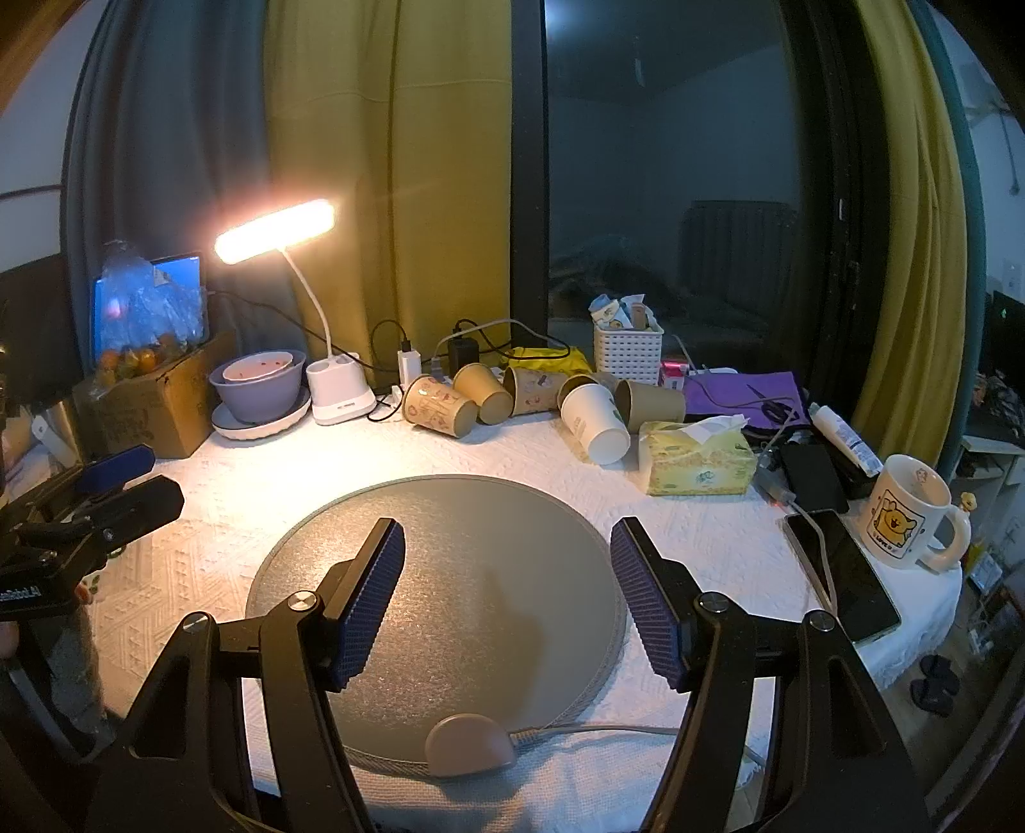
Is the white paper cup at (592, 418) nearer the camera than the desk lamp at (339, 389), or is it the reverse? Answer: Comparing the white paper cup at (592, 418) and the desk lamp at (339, 389), the smaller distance from the camera belongs to the white paper cup.
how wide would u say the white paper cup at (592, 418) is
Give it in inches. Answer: From the image, the width of the white paper cup at (592, 418) is estimated at 2.3 in.
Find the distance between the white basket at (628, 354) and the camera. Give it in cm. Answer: Relative to the camera, the white basket at (628, 354) sits at a depth of 56.7 cm.
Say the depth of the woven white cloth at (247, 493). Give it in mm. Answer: The z-distance from the camera to the woven white cloth at (247, 493) is 397 mm.
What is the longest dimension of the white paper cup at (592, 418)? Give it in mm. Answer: The longest side of the white paper cup at (592, 418) is approximately 101 mm.
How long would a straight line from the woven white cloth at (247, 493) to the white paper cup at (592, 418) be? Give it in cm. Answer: Taking depth into account, the woven white cloth at (247, 493) and the white paper cup at (592, 418) are 42.5 cm apart.
